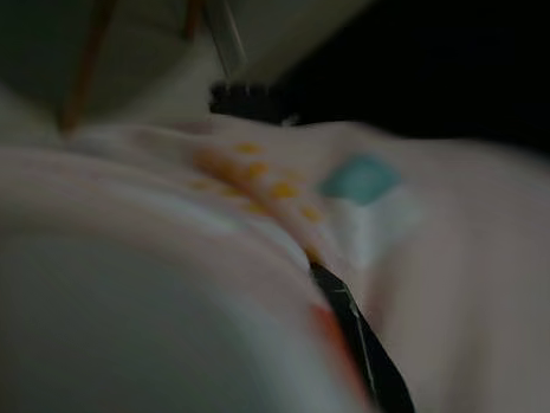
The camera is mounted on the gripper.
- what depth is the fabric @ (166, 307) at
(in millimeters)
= 71
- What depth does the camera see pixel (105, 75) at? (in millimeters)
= 881
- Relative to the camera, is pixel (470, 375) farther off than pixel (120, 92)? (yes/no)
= No
